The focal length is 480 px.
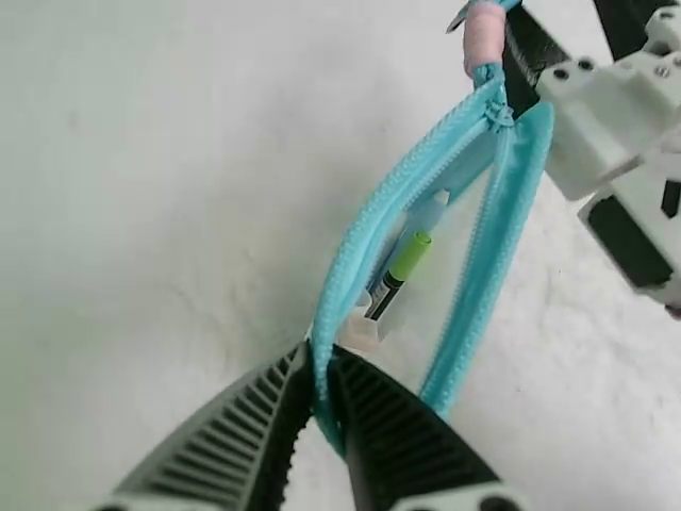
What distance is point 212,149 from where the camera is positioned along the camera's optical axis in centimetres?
37.6

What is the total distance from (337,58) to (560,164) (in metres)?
0.268

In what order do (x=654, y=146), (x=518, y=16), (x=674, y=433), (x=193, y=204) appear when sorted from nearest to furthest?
(x=654, y=146) < (x=518, y=16) < (x=674, y=433) < (x=193, y=204)

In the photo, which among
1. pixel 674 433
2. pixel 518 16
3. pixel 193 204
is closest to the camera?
pixel 518 16

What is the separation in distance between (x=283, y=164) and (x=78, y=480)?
0.253 m

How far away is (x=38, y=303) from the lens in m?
0.346

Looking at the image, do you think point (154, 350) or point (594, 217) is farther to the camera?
point (154, 350)

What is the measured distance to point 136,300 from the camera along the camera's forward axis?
341 millimetres

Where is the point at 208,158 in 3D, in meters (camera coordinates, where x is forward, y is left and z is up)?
(0.374, 0.104, 0.077)

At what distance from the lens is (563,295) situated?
0.320 meters

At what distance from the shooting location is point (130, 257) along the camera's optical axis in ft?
1.155

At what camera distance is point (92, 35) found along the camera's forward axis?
42.1 centimetres

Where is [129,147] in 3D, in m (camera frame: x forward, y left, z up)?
(0.382, 0.168, 0.087)

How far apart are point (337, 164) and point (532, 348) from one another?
188 millimetres

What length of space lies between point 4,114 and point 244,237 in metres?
0.240

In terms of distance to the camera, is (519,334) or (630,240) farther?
(519,334)

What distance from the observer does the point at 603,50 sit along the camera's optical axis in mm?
380

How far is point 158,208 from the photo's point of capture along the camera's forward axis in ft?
1.192

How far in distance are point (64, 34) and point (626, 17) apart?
0.438 meters

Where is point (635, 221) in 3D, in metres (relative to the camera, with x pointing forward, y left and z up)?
(0.159, -0.097, 0.012)

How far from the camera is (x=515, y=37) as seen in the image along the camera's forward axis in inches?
7.45

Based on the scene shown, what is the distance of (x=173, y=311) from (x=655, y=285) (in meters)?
0.284
